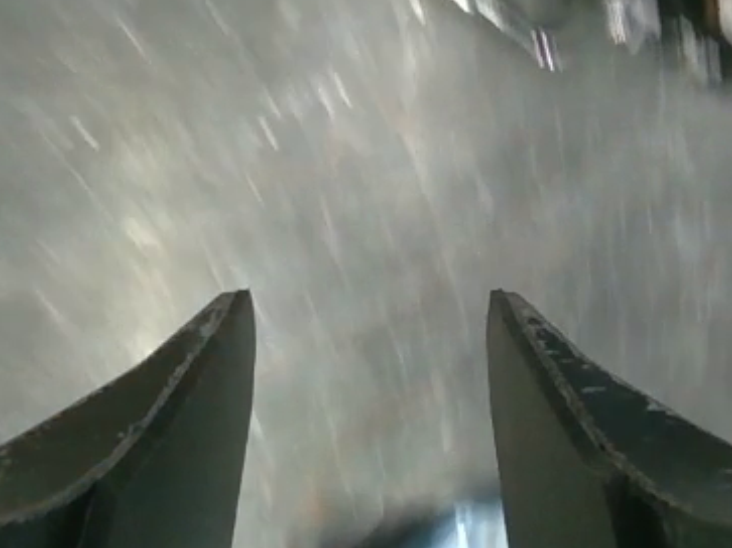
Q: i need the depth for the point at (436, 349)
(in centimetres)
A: 36.1
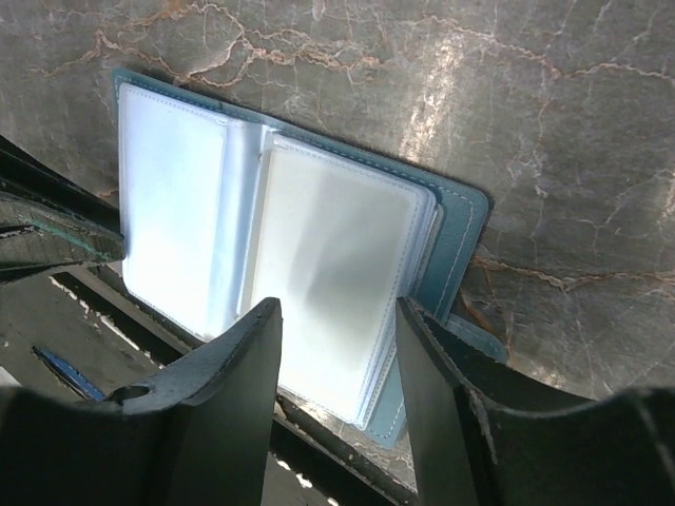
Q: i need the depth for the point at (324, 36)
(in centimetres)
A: 14.3
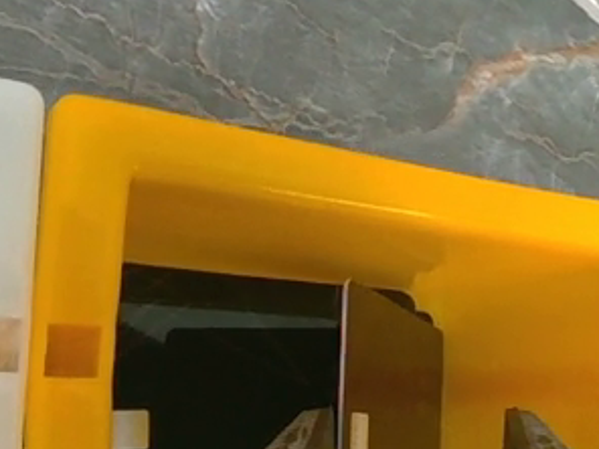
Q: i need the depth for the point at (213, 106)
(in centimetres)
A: 22.0
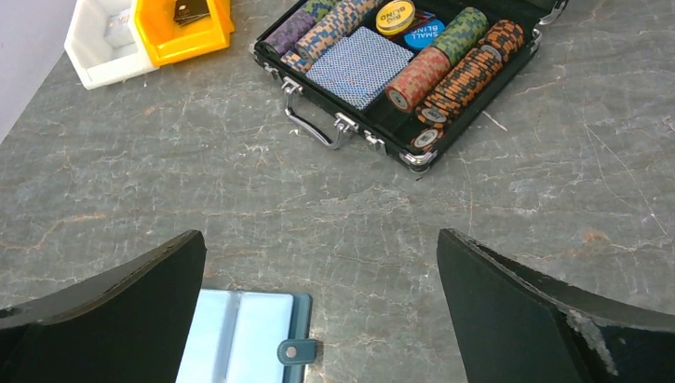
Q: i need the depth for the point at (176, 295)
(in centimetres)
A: 11.9
